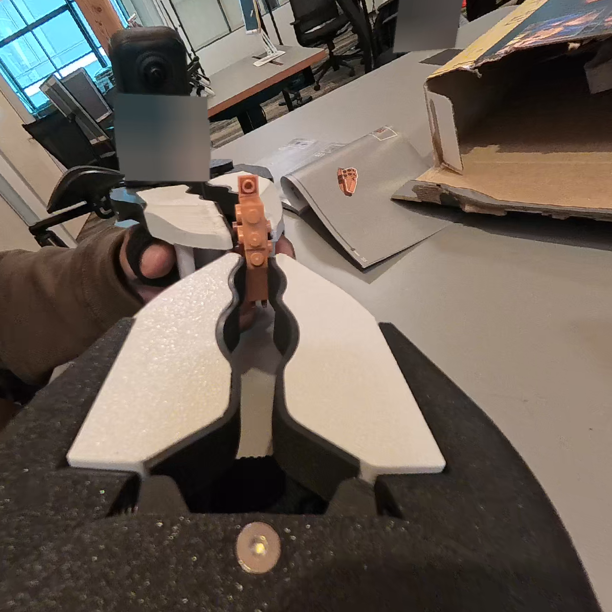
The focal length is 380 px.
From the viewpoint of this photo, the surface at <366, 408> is 7.7 centimeters away.
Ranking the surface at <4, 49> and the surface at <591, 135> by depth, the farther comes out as the surface at <4, 49>.
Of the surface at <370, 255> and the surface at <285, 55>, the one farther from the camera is the surface at <285, 55>.
